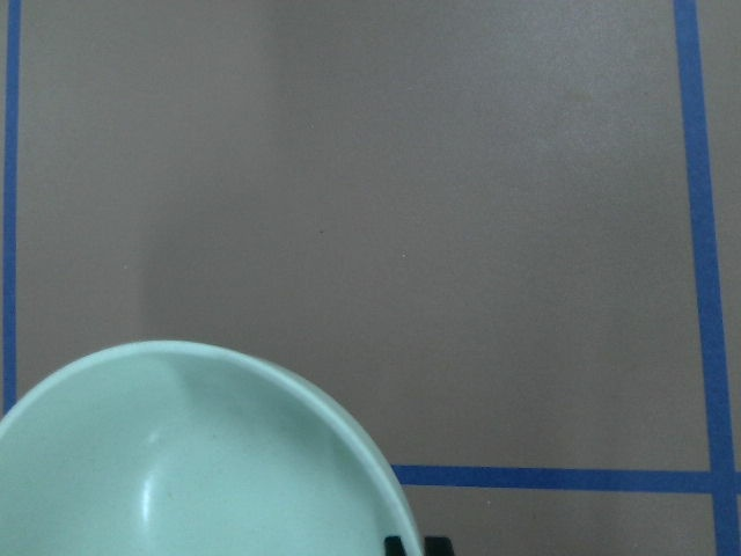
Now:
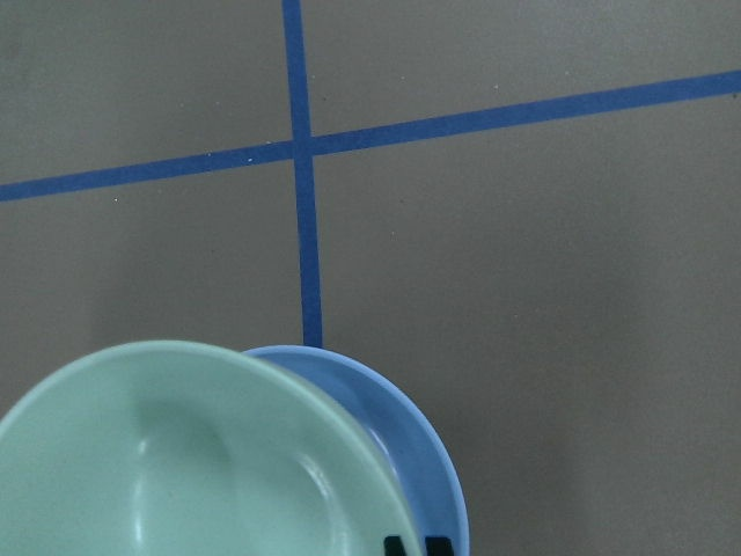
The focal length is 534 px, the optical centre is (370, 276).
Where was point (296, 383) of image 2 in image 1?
out of view
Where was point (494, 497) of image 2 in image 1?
out of view
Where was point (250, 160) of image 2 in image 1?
out of view
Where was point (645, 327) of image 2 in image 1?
out of view
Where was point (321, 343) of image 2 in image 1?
out of view
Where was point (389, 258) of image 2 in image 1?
out of view
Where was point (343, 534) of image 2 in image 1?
out of view
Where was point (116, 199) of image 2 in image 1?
out of view
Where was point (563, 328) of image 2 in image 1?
out of view
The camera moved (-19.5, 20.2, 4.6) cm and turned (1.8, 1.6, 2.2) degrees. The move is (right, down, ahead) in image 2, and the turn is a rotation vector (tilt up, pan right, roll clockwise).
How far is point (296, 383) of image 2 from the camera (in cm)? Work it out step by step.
Match in image 1: out of view, so can't triangulate
Depth by eye ~ 18.8 cm
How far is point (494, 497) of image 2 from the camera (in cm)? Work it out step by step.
Match in image 1: out of view, so can't triangulate
Depth by eye ~ 24.1 cm
